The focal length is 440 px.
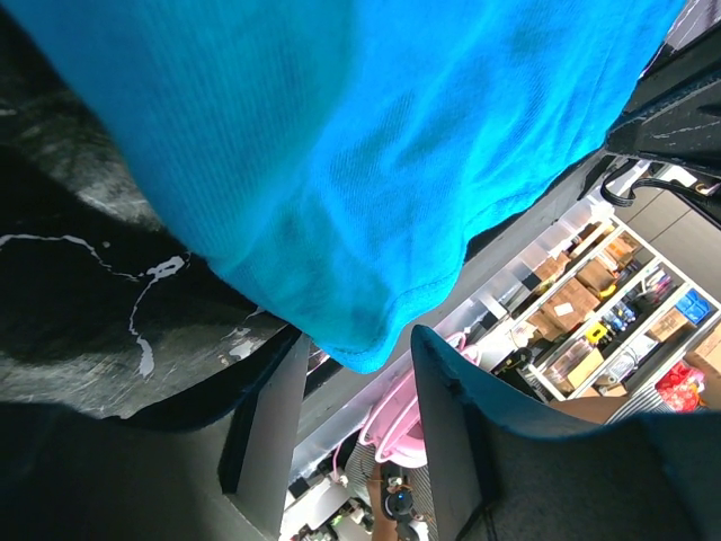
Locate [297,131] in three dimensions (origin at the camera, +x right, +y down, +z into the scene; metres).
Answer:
(-0.010, -0.023, 0.070)

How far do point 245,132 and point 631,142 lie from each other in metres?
0.17

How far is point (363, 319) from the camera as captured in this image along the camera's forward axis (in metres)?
0.14

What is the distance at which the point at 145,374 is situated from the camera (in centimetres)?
10.5

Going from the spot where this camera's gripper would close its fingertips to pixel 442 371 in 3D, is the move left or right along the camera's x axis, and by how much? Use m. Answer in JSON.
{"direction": "right", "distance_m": 0.020}

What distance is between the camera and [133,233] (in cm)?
6.8

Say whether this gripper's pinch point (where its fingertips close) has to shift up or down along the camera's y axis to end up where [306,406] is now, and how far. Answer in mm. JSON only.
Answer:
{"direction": "down", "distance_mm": 61}

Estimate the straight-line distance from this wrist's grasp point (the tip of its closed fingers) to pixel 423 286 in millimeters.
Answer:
27

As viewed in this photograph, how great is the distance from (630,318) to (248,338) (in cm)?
429.1

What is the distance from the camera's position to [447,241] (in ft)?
0.43

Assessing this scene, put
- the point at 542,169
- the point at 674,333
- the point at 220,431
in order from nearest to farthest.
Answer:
the point at 220,431 → the point at 542,169 → the point at 674,333

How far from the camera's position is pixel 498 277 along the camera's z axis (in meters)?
0.48

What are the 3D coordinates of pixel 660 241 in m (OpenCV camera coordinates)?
(2.591, -0.286, 3.772)

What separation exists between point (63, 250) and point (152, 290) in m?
0.02

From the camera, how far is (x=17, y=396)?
7.8 cm

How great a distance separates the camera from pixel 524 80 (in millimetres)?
96

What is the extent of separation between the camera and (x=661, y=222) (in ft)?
12.42

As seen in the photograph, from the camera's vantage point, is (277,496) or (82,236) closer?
(82,236)

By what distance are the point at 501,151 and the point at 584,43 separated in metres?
0.03

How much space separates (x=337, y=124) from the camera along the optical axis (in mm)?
76

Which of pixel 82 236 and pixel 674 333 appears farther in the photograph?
pixel 674 333

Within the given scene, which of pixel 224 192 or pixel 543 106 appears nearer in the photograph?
pixel 224 192

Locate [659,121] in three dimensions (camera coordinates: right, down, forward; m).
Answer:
(0.115, -0.059, 0.168)

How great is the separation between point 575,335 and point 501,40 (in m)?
4.01

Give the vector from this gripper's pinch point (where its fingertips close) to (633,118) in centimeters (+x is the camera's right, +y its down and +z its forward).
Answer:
(10.9, -8.1, 2.2)

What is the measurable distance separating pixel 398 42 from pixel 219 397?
6.8 cm

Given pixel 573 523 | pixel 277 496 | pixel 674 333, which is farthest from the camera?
pixel 674 333
